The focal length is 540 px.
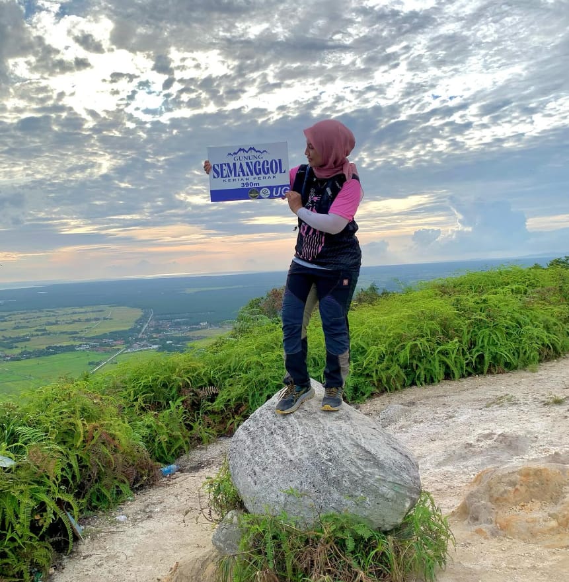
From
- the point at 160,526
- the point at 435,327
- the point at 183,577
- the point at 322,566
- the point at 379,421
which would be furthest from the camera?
the point at 435,327

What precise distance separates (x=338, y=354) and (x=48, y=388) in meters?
3.87

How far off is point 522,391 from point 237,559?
4804mm

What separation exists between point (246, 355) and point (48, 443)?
3430 mm

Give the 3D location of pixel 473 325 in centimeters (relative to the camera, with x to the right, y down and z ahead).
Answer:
(281, 51, 800)

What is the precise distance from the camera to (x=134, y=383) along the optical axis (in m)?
7.30

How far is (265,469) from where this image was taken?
3693 mm

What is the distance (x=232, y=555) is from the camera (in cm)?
349

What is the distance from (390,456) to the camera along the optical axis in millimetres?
3635

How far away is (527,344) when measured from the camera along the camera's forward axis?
25.7 ft

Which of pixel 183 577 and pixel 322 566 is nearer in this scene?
pixel 322 566

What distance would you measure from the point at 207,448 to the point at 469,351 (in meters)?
3.97

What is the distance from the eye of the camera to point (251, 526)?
3389 mm

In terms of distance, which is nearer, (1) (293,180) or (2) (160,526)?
(1) (293,180)

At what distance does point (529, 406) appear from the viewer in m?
6.28

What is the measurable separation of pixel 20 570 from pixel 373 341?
17.0 ft

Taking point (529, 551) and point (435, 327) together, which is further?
point (435, 327)

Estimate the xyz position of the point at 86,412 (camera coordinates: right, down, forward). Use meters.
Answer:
(-2.02, 1.24, 5.48)

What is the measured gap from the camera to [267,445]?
3824 mm

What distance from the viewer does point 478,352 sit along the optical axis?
769cm

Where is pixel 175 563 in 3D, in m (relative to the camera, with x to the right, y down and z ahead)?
(-0.83, 2.07, 4.08)

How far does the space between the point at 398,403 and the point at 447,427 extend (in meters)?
0.98

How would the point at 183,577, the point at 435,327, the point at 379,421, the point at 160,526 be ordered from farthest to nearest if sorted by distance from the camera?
1. the point at 435,327
2. the point at 379,421
3. the point at 160,526
4. the point at 183,577
